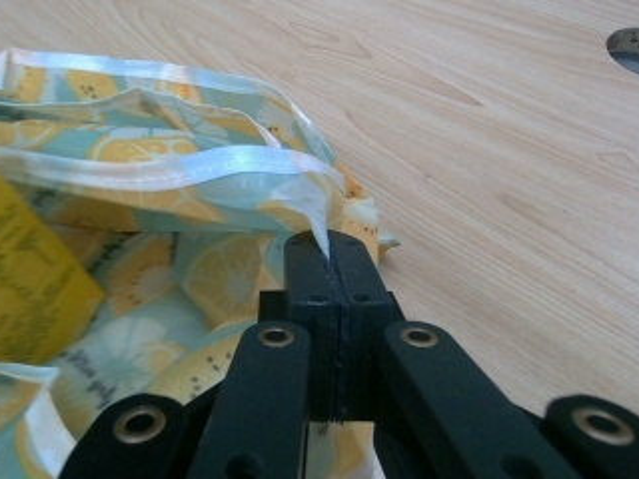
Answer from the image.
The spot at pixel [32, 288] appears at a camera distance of 136 mm.
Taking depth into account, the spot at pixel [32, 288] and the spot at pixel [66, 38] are 209 mm apart.
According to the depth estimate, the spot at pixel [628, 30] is 291 mm from the camera.
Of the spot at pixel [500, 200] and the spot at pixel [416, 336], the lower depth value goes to the spot at pixel [416, 336].
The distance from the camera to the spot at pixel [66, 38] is 267 mm.
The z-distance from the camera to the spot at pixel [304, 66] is 260 mm.
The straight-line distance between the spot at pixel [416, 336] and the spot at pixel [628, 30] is 318 mm.
